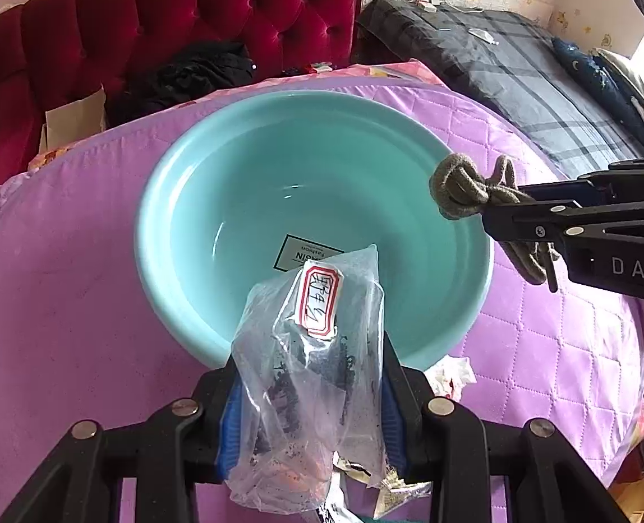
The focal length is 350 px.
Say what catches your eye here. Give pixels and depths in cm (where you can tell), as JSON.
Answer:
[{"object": "clear plastic bag", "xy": [316, 370]}, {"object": "crumpled white wrapper", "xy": [451, 370], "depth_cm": 25.5}, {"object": "teal basin", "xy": [215, 180], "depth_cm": 30.0}, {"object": "round purple quilted table", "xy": [53, 292], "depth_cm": 27.3}, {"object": "rope", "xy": [473, 188]}]

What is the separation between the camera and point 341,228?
1.126 ft

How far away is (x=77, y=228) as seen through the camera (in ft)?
1.015

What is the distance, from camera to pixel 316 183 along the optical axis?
354mm

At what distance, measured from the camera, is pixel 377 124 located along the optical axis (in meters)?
0.307

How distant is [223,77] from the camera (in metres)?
0.805

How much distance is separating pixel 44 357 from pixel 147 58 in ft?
3.065

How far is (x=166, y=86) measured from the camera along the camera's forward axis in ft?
2.508

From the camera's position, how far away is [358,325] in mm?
105

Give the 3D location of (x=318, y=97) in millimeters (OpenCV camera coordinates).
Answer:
(-2, -157, 304)

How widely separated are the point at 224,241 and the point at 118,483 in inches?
10.52

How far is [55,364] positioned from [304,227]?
0.933 feet

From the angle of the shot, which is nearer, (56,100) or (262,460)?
(262,460)

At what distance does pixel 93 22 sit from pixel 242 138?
87.9 cm

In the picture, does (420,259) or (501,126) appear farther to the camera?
(501,126)

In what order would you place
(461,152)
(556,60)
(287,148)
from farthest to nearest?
(556,60) → (461,152) → (287,148)

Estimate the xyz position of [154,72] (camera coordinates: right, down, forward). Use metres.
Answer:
(-0.459, -0.522, 0.768)

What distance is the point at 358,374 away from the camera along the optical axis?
0.325ft
